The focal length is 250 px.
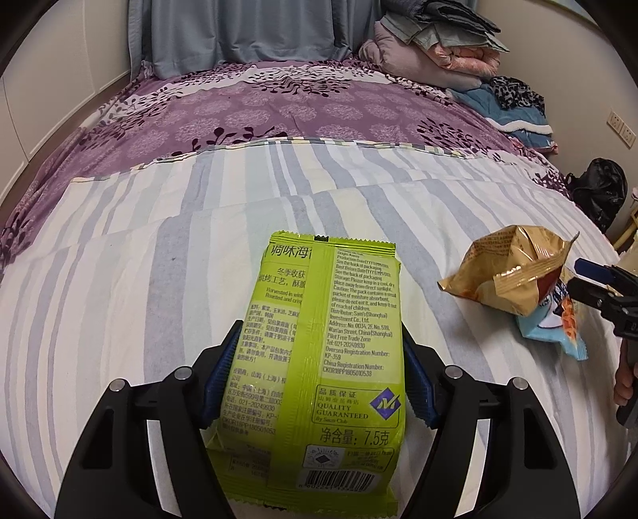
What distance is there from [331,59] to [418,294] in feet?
4.036

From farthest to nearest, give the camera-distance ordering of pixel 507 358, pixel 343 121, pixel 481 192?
pixel 343 121
pixel 481 192
pixel 507 358

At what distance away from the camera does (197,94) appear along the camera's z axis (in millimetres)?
539

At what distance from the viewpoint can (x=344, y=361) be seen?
81mm

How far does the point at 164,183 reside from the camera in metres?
0.282

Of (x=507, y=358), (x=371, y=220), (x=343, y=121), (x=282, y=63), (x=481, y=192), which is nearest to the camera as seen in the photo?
(x=507, y=358)

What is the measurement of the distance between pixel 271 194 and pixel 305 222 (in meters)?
0.108

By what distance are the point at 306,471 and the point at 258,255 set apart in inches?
5.53

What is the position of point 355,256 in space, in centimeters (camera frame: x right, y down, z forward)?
(1.8, -0.2, 11.2)

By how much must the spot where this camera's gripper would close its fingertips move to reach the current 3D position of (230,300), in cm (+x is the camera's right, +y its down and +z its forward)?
(-5.4, -1.0, 1.6)

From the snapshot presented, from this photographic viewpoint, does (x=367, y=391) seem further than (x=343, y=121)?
No

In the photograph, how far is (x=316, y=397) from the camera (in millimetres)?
73

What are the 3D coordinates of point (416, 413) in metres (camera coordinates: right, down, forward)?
(0.035, 0.053, 0.068)

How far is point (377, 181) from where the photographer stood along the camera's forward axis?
300 millimetres

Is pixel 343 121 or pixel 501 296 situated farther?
pixel 343 121

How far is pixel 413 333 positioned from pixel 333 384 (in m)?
0.082

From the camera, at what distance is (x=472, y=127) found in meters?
0.624

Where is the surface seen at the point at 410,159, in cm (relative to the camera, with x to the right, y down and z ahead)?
(16.8, -18.0, 38.7)

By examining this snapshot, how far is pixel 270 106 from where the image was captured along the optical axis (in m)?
0.484

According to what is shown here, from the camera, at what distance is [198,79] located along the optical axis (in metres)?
0.647

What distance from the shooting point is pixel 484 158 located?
0.472 meters

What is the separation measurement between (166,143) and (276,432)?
506mm

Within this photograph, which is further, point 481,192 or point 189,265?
point 481,192

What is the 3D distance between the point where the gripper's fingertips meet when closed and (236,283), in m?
0.061

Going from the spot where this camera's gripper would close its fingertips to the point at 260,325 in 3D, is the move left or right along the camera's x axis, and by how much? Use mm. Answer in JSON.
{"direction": "left", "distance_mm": 21}

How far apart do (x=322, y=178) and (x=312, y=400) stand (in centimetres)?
28.3

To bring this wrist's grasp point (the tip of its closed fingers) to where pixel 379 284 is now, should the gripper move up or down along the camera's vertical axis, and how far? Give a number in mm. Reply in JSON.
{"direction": "up", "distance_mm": 25}
